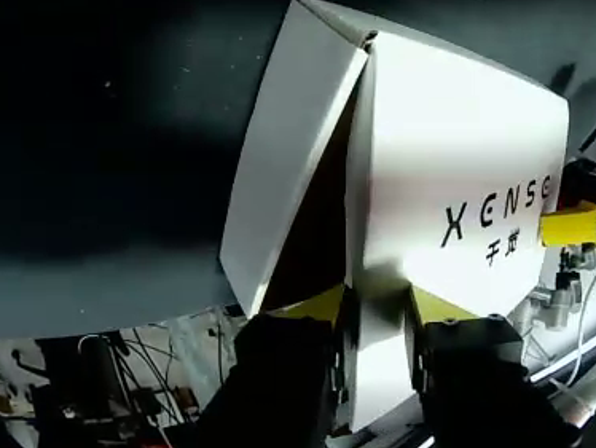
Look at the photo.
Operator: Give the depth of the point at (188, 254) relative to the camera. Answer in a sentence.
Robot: The point at (188, 254) appears at a camera distance of 175 millimetres.
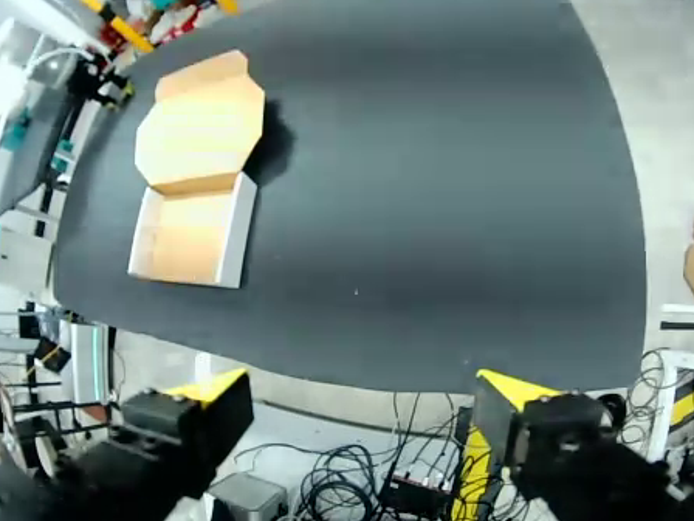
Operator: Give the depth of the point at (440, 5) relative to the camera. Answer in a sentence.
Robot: The point at (440, 5) appears at a camera distance of 402 millimetres.
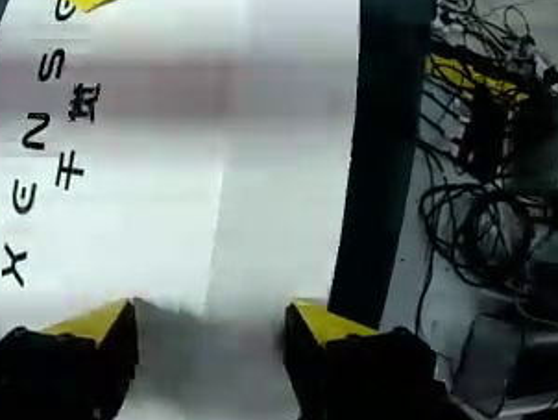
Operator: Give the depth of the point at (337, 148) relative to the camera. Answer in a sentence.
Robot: The point at (337, 148) appears at a camera distance of 130 millimetres.
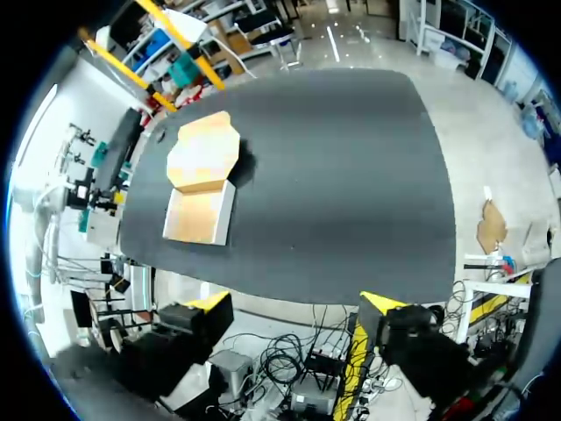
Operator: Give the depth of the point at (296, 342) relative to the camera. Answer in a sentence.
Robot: The point at (296, 342) appears at a camera distance of 904 millimetres.
